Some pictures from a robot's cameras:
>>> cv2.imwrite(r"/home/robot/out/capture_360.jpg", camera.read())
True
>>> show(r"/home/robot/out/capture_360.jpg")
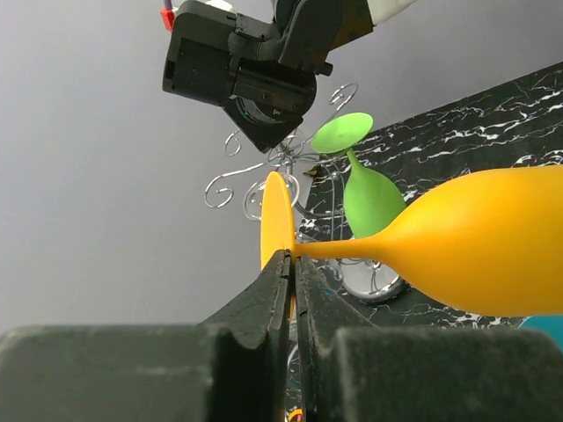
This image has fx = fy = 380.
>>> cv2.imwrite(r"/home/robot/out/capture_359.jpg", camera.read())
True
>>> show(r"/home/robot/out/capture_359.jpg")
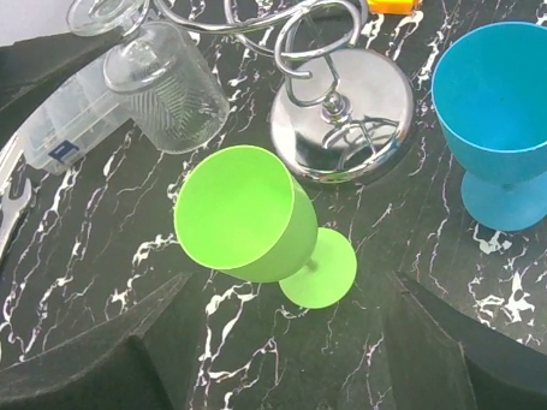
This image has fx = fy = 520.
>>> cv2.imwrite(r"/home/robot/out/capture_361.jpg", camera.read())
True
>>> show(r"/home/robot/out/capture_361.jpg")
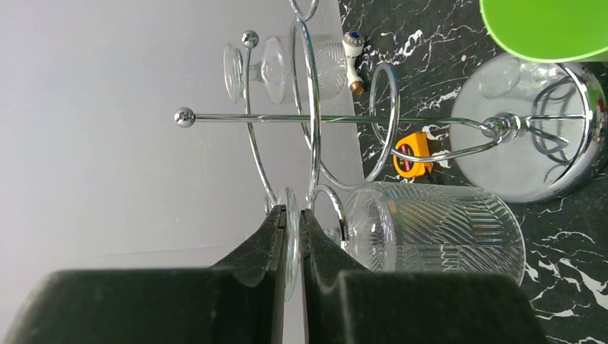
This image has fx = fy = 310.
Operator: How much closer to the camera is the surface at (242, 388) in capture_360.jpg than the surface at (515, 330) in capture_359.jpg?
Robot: 34.3 cm.
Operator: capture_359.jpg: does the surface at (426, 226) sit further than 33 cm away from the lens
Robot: Yes.
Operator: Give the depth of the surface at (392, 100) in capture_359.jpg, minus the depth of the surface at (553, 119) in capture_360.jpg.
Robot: -15.8 cm.
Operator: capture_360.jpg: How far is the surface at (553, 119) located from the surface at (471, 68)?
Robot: 19.7 cm.
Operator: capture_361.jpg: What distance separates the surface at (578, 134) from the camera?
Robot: 24.1 cm.
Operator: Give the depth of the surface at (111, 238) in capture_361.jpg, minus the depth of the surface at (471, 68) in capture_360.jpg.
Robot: -30.2 cm.
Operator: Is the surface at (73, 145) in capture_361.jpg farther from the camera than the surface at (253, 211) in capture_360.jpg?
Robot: No.
